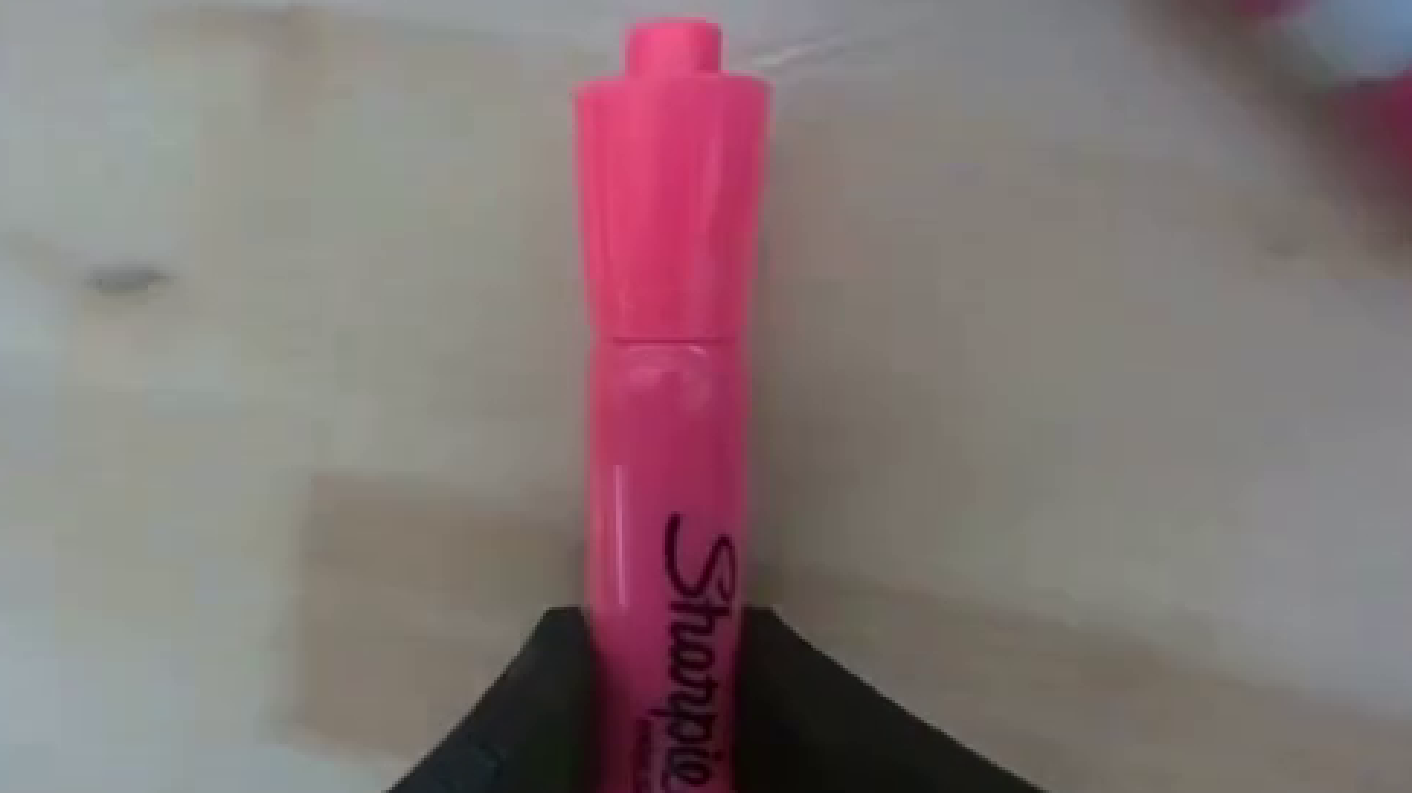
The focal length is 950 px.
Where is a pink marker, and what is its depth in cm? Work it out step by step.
Pixel: (672, 117)
Edges: (591, 509), (742, 509)
Span in the image = 742 - 591 = 151 px
True span ~ 1.5 cm
Depth = focal length * true span / span in the image = 950 * 1.5 / 151 = 9.4 cm
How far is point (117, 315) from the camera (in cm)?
11.4
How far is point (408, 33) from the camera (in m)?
0.100
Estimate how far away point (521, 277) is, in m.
0.104
